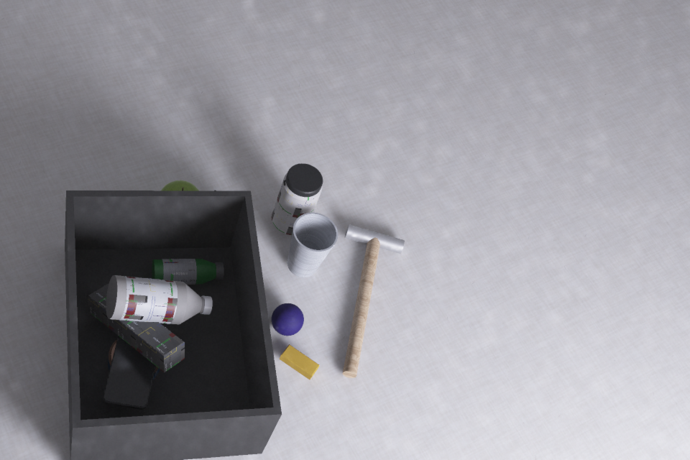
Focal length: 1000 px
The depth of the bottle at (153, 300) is 5.1 ft.
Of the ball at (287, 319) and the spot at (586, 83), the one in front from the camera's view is the ball at (287, 319).
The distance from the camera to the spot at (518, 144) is 7.0 ft.
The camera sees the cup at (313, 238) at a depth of 5.9 ft.
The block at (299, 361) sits 5.6 ft from the camera.
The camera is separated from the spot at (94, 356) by 5.4 ft.
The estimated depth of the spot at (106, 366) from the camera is 5.3 ft.
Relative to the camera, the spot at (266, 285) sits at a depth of 5.9 ft.
